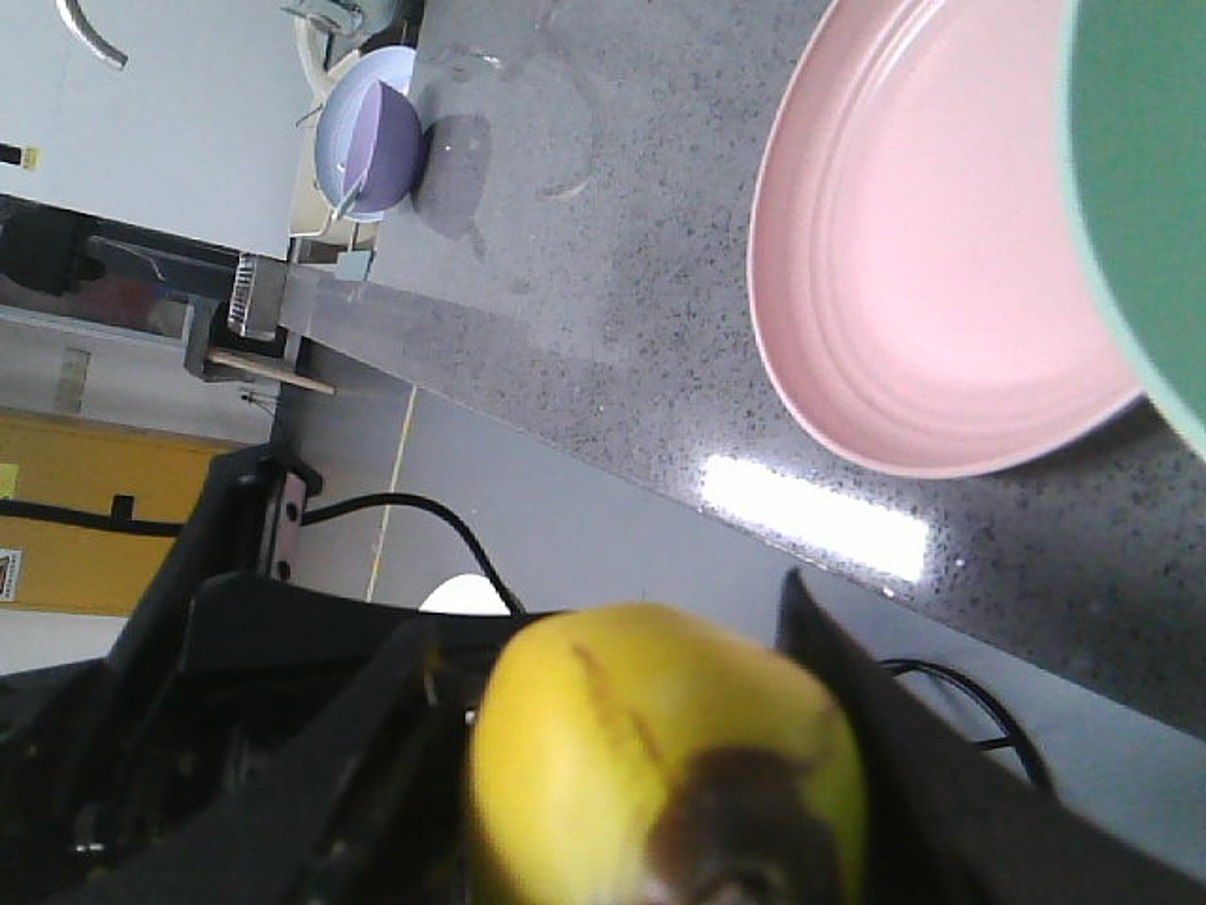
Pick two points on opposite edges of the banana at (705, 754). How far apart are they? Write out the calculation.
Real size ≈ 3.4 cm
Endpoints: (470, 754), (858, 754)
Size in pixels = 858 - 470 = 388 px
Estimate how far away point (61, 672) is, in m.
0.174
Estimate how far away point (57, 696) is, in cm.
16.6
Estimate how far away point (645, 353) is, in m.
0.473
